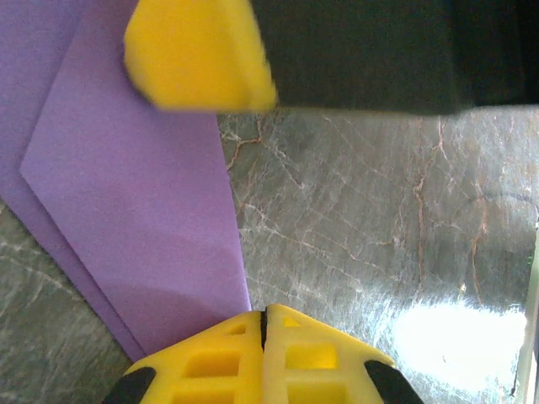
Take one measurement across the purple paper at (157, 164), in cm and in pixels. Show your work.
Actual span ~ 4.8 cm
Endpoints: (62, 231), (215, 125)
Span in pixels = sqrt((215 - 62)**2 + (231 - 125)**2) = 186 px
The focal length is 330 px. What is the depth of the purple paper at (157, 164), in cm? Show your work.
Distance = focal length * actual span / span in pixels = 330 * 4.8 / 186 = 8.5 cm
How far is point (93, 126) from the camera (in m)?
0.076
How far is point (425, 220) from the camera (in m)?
0.171
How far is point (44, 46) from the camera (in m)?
0.072
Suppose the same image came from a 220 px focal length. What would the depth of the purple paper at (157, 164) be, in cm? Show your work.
Distance = focal length * actual span / span in pixels = 220 * 4.8 / 186 = 5.7 cm
